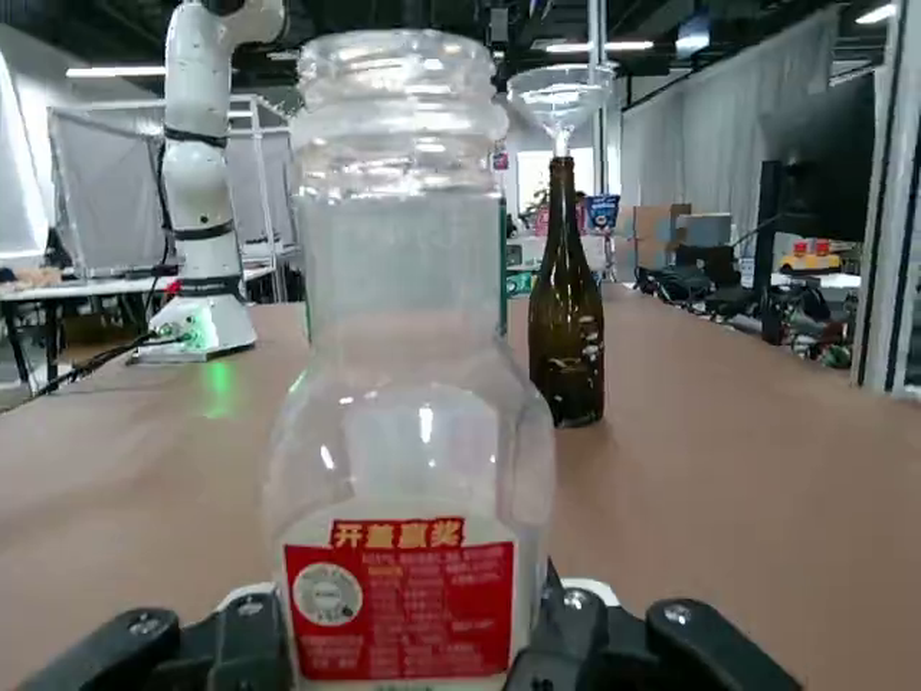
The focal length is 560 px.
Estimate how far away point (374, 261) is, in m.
0.104
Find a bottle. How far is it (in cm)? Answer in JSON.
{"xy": [567, 310], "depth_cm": 60.8}
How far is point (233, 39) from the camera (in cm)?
96.9
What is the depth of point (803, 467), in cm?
50.1
